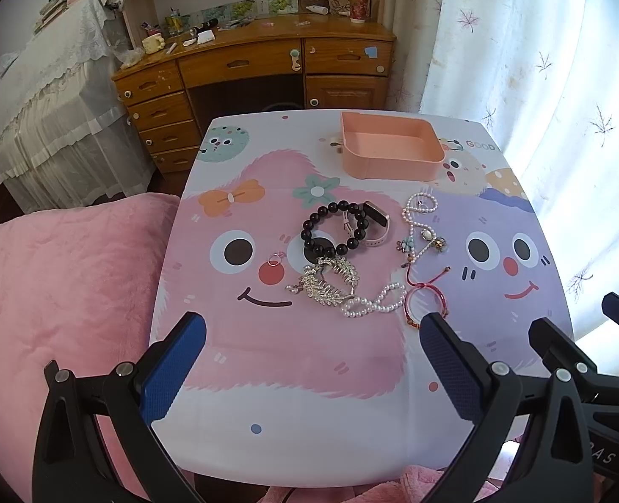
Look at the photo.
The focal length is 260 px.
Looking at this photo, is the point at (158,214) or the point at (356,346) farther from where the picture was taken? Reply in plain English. Out of the point at (158,214) and the point at (356,346), the one further from the camera is the point at (158,214).
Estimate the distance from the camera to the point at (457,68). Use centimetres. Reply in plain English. The distance between the lens and the point at (457,68) is 47.8 cm.
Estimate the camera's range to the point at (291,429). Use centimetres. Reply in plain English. From where the picture was taken, the point at (291,429) is about 24.9 cm away.
